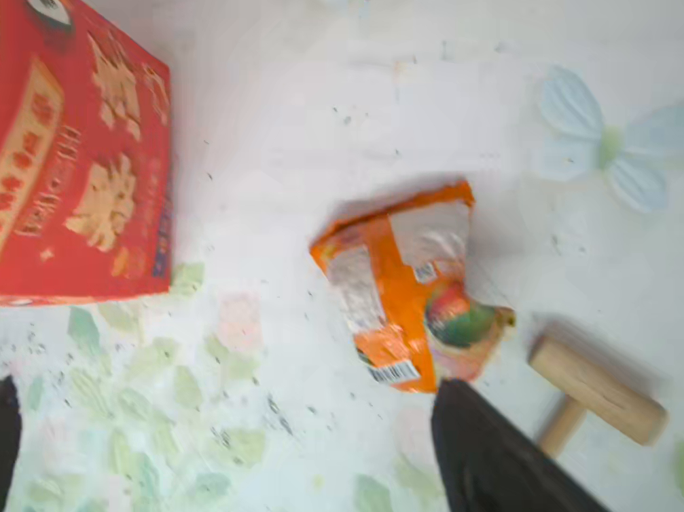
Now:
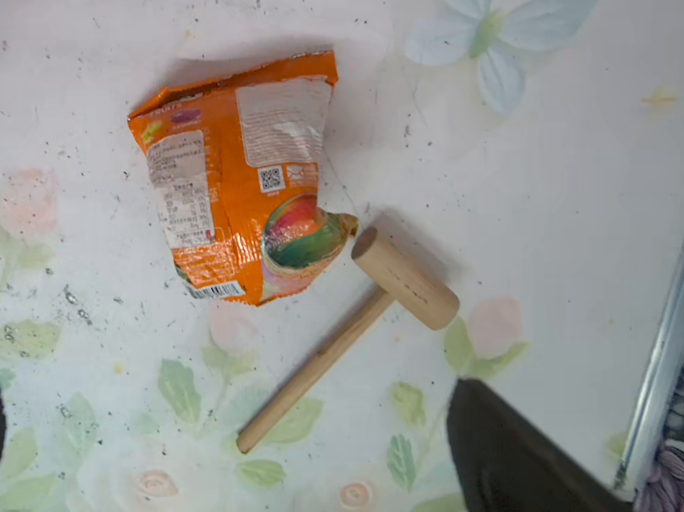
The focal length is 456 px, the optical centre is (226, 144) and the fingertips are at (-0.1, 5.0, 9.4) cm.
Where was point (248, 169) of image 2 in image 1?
[405, 267]
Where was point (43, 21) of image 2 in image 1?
[245, 188]
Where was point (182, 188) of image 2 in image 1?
[356, 286]
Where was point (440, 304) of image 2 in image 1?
[640, 410]
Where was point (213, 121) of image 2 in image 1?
[373, 238]
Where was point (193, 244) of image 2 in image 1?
[369, 328]
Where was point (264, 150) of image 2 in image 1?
[416, 252]
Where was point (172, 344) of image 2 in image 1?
[364, 458]
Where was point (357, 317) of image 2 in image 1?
[551, 434]
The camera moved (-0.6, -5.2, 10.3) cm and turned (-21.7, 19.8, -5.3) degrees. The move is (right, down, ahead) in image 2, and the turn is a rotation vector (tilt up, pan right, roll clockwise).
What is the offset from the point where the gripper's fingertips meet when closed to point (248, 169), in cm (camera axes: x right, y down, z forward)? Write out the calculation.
Same point in image 1: (405, 267)
Lens distortion: small, but non-square pixels can throw off triangulation
Depth by eye: about 22.6 cm
Right of the camera = (x - centre x) * depth / focal length = (248 - 226) * 22.6 / 456 = 1.1 cm
Down from the camera = (y - centre y) * depth / focal length = (169 - 144) * 22.6 / 456 = 1.2 cm
From the fingertips = (right, down, depth) - fingertips = (1.1, 1.2, 22.6) - (-0.1, 5.0, 9.4) = (1.2, -3.8, 13.2) cm
Between the fingers? no
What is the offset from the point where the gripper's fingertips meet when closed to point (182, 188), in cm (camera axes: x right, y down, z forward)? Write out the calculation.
Same point in image 1: (356, 286)
Lens distortion: small, but non-square pixels can throw off triangulation
Depth by eye: about 22.9 cm
Right of the camera = (x - centre x) * depth / focal length = (182 - 226) * 22.9 / 456 = -2.2 cm
Down from the camera = (y - centre y) * depth / focal length = (188 - 144) * 22.9 / 456 = 2.2 cm
From the fingertips = (right, down, depth) - fingertips = (-2.2, 2.2, 22.9) - (-0.1, 5.0, 9.4) = (-2.1, -2.8, 13.5) cm
Between the fingers? no
